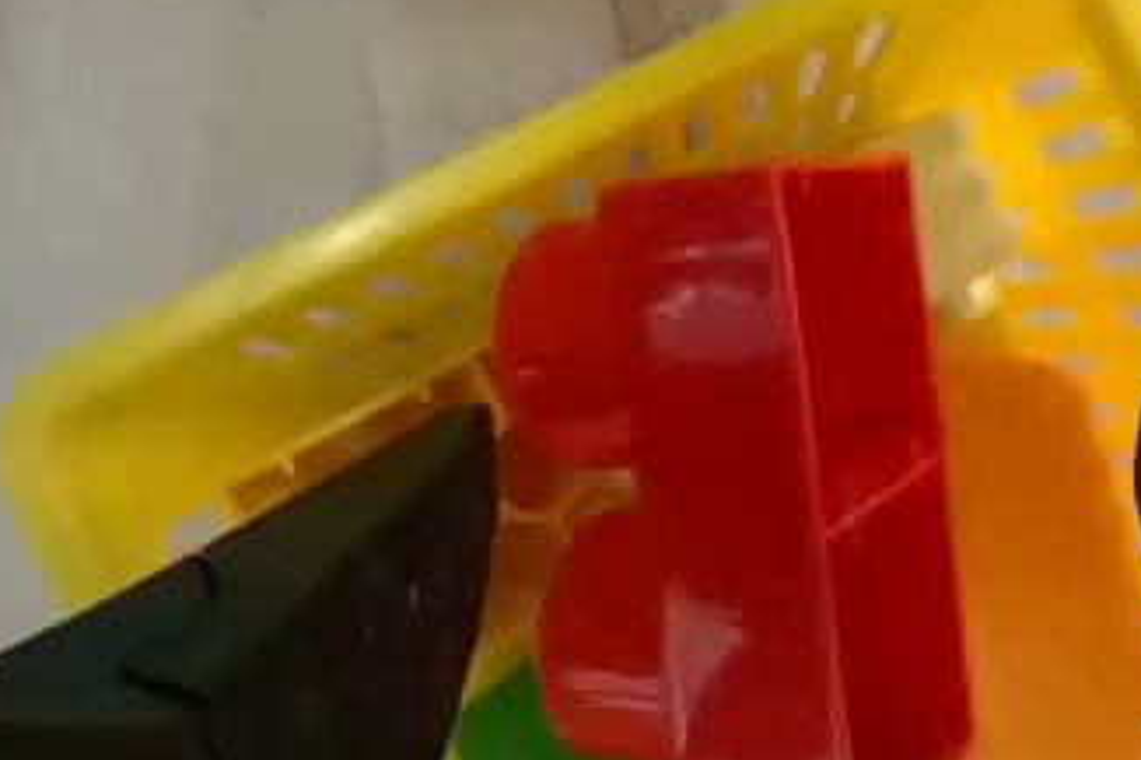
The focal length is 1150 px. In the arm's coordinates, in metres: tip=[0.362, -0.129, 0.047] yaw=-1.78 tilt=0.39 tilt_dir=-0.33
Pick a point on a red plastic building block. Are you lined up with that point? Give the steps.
Red plastic building block: at (754, 660)
Going straight down, the gripper lands at: (846, 465)
Offset right in the picture ≈ -0.010 m
Offset up in the picture ≈ -0.014 m
Picture right, in the arm's axes = (cos(yaw), sin(yaw)) = (cos(-1.78), sin(-1.78)) = (-0.208, -0.978)
Picture up, in the arm's axes = (-sin(yaw), cos(yaw)) = (0.978, -0.208)
Move = offset right · picture right + offset up · picture up = -0.010 · (-0.208, -0.978) + (-0.014) · (0.978, -0.208) = (-0.012, 0.013) m
Goal = tip + move = (0.362, -0.129) + (-0.012, 0.013) = (0.350, -0.116) m
Length of the move = √((-0.012)² + 0.013²) = 0.018 m
Lined up (within 0.02 m)? 0.018 < 0.02, so yes
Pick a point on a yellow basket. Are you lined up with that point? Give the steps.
Yellow basket: at (988, 19)
Going straight down, the gripper lands at: (846, 465)
Offset right in the picture ≈ 0.017 m
Offset up in the picture ≈ 0.046 m
Picture right, in the arm's axes = (cos(yaw), sin(yaw)) = (cos(-1.78), sin(-1.78)) = (-0.208, -0.978)
Picture up, in the arm's axes = (-sin(yaw), cos(yaw)) = (0.978, -0.208)
Move = offset right · picture right + offset up · picture up = 0.017 · (-0.208, -0.978) + 0.046 · (0.978, -0.208) = (0.041, -0.026) m
Goal = tip + move = (0.362, -0.129) + (0.041, -0.026) = (0.403, -0.155) m
Length of the move = √(0.041² + (-0.026)²) = 0.049 m
Lined up (within 0.02 m)? 0.049 ≥ 0.02, so no
